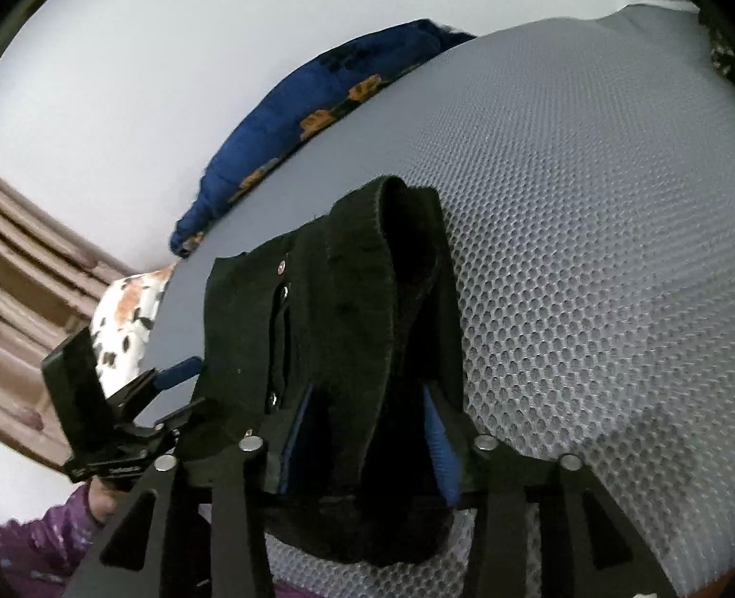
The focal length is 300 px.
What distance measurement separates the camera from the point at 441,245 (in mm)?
147

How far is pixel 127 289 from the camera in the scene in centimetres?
77.3

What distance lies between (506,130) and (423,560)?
0.853ft

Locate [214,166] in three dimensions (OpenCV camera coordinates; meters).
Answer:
(-0.306, -0.268, 0.503)

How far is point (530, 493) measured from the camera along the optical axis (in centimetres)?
5.8

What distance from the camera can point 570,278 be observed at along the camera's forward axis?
111mm

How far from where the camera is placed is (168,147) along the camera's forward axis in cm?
55.0

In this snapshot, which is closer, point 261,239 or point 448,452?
point 448,452

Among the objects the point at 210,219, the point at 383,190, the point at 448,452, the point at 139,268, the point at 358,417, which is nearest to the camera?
the point at 448,452

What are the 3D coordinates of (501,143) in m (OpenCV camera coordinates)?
(0.094, -0.109, 0.174)

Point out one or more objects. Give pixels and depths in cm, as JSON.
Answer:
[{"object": "pants", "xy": [360, 296], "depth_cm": 11.9}, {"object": "patterned pillow", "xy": [123, 320], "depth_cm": 70.7}]

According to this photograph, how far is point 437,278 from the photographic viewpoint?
5.41 inches

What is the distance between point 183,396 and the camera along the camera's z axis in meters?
0.298

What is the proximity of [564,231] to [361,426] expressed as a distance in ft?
0.418

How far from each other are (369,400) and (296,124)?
456 mm

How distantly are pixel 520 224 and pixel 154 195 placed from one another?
36.92 inches

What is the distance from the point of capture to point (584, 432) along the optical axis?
0.080m

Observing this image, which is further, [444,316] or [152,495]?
[444,316]
